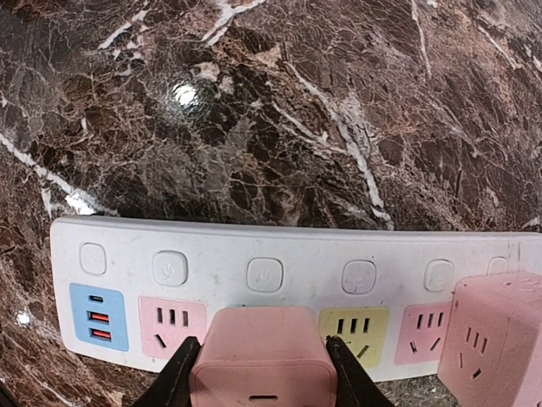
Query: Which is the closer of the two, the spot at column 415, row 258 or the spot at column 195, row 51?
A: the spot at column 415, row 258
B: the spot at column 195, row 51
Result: A
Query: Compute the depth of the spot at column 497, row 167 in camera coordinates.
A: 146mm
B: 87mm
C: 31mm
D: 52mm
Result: A
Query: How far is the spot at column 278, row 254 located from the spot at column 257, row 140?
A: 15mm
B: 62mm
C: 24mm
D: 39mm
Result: B
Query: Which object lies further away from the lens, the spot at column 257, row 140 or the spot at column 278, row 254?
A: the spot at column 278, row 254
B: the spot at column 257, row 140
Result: B
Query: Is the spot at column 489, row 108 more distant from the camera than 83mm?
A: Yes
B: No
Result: A
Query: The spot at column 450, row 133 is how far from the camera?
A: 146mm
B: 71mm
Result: A
